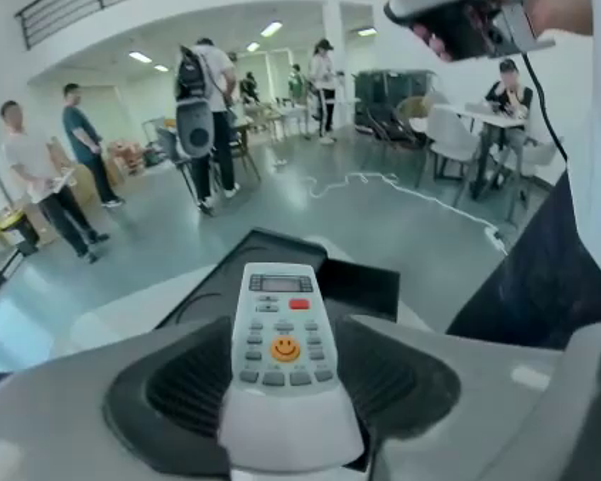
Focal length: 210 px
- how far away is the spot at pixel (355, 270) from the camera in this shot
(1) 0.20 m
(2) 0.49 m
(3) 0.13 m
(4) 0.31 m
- (4)
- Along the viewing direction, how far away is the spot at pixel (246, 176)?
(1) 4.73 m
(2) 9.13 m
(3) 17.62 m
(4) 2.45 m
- (4)
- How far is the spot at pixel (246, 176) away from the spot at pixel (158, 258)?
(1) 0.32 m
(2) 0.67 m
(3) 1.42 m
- (3)
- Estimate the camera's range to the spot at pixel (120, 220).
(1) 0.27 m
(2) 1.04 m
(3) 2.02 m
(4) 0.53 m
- (3)
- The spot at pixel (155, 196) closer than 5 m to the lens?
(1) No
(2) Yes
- (2)
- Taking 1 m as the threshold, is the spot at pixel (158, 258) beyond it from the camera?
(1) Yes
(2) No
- (1)
